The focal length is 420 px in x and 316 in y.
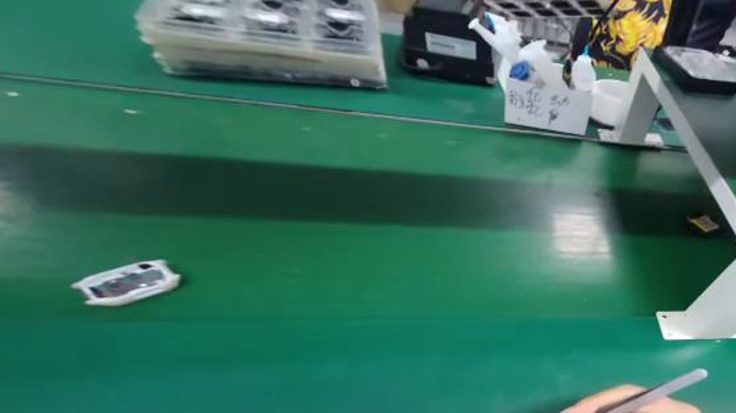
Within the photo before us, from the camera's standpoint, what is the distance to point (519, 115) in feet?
2.02

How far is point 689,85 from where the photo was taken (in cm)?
41.2

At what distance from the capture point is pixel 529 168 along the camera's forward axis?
0.56 m

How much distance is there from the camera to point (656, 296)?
330 mm

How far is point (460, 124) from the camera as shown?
647 millimetres

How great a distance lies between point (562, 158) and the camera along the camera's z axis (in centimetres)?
58.1

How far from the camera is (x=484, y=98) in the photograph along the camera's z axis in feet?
2.33

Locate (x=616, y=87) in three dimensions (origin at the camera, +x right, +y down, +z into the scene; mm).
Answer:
(321, -244, 598)

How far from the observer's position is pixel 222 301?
42.0 centimetres

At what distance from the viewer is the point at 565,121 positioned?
596mm
